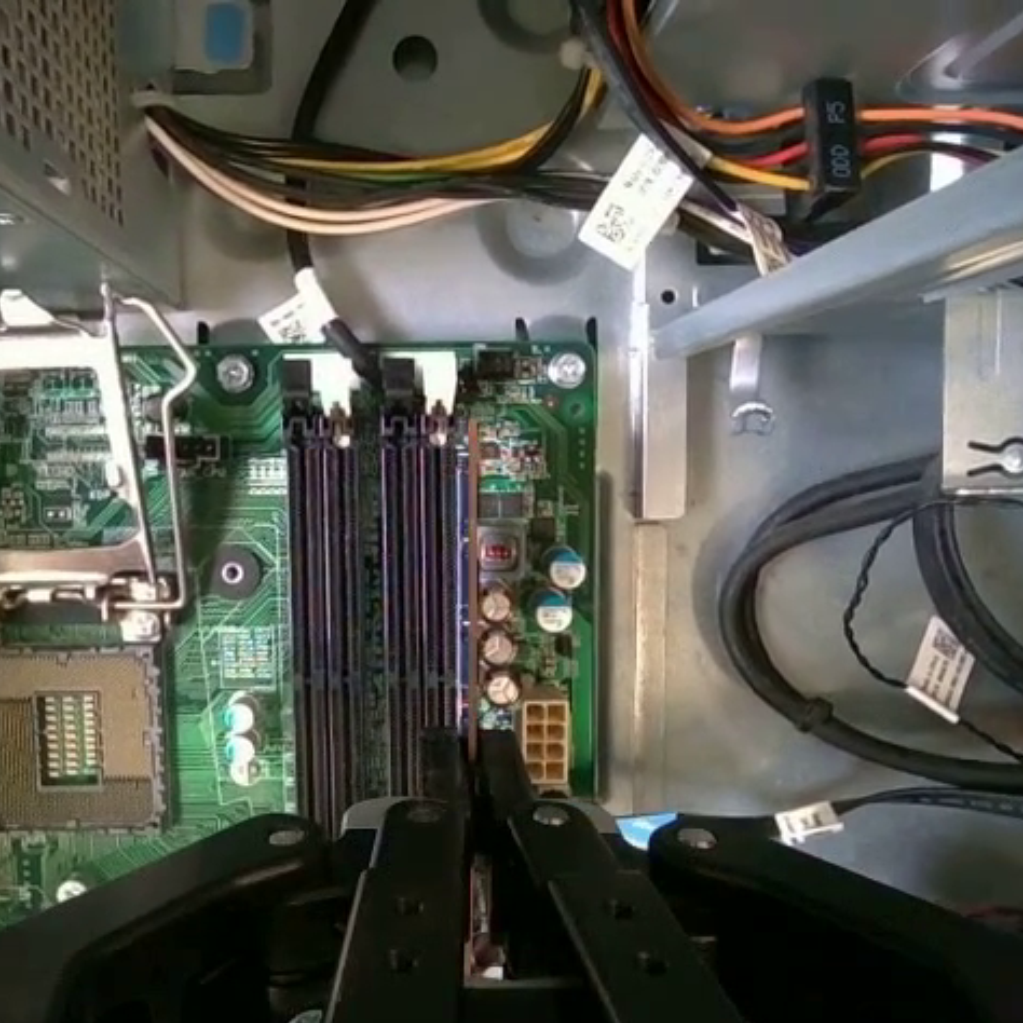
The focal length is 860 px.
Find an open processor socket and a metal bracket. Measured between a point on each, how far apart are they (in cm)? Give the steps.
Open processor socket: at (65, 737), depth ≈ 19.0 cm
Metal bracket: at (657, 389), depth ≈ 19.2 cm
Offset in the image plane ≈ 15.4 cm
Depth offset = 19.2 - 19.0 = 0.2 cm
Straight-line distance = √(offset in the image plane² + depth offset²) = √(15.4² + 0.2²) = 15.4 cm
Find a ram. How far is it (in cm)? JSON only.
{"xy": [467, 607], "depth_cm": 18.3}
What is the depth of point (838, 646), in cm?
20.8
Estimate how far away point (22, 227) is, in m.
0.12
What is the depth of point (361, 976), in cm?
7.9
